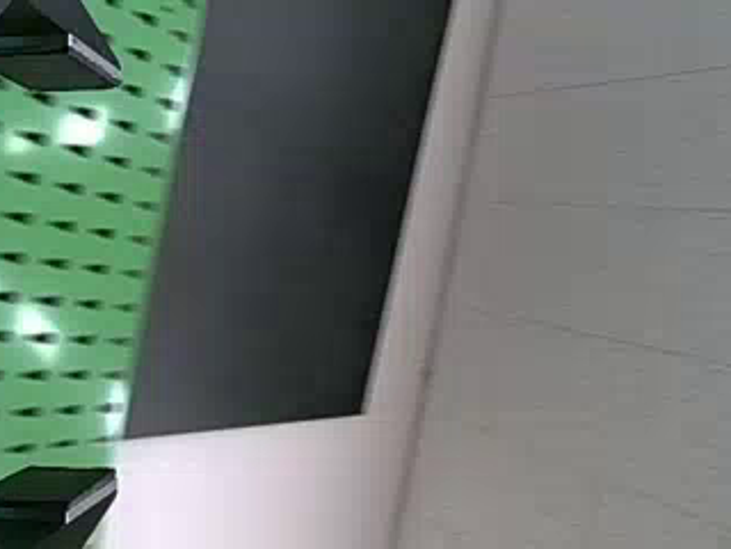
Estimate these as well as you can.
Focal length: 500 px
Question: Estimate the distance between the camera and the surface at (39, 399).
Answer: roughly 0.641 metres

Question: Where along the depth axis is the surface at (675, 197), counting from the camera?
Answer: roughly 1.036 metres

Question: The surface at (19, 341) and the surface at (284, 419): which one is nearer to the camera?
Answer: the surface at (19, 341)

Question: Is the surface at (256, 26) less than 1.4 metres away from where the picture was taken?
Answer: yes

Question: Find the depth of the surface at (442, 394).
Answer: roughly 1.367 metres

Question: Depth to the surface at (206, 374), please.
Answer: roughly 0.894 metres

